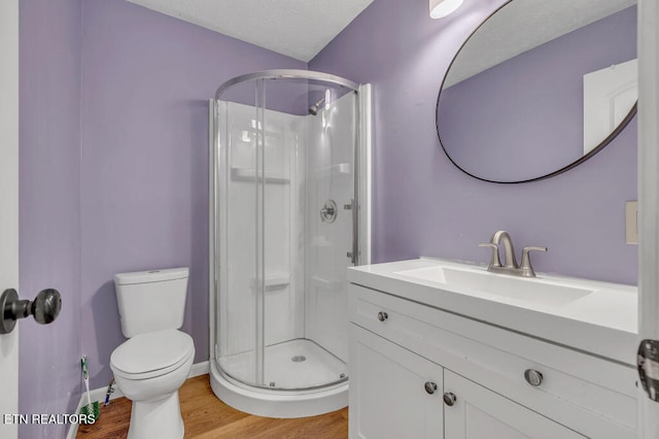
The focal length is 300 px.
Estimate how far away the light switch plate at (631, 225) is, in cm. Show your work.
Opposite edges: (631, 200), (631, 244)
Actual size ≈ 13.4 cm
Size in pixels = 244 - 200 = 44 px
Distance = focal length · actual size / size in pixels = 300 · 13.4 / 44 = 91.4 cm
